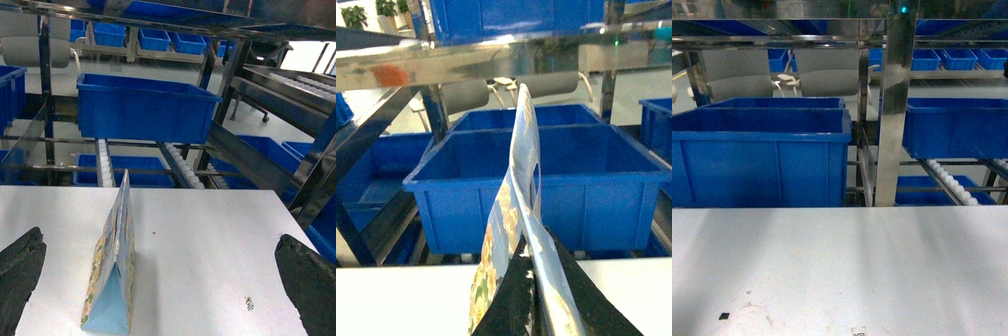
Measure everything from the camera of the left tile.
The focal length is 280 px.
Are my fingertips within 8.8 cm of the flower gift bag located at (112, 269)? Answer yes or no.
no
